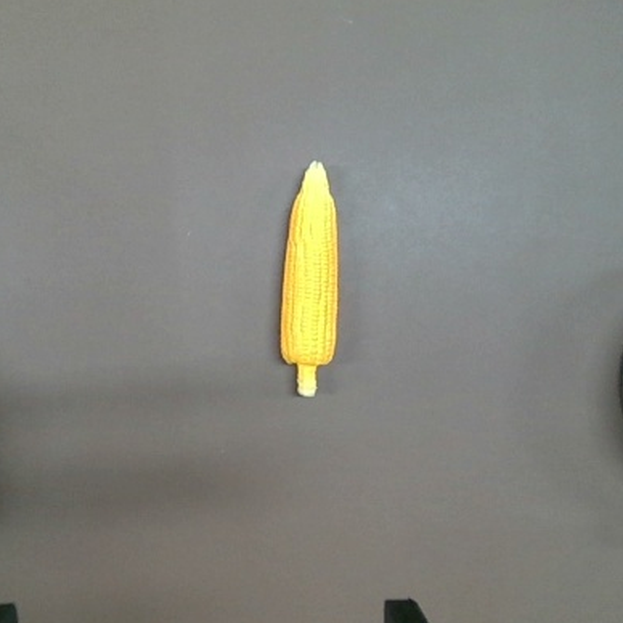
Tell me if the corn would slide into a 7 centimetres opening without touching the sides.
yes

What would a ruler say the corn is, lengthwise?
20.8 centimetres

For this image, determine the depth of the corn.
54.4 centimetres

